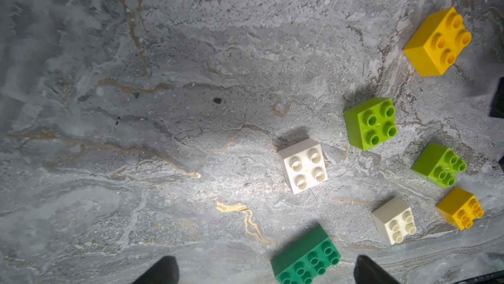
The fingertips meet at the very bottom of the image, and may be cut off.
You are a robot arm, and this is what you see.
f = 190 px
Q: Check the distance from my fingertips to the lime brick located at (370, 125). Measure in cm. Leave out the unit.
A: 12.6
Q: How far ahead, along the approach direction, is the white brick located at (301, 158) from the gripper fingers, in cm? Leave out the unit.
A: 7.3
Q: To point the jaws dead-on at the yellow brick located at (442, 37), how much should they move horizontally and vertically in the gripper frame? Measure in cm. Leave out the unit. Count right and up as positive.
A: +13.1, +10.2
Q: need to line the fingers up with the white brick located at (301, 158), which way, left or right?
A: right
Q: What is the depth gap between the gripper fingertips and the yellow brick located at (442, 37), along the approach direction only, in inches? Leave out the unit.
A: 4.1
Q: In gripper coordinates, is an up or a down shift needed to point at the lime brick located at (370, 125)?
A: up
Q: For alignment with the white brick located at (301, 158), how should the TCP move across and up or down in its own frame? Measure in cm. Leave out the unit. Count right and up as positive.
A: +2.7, +2.4
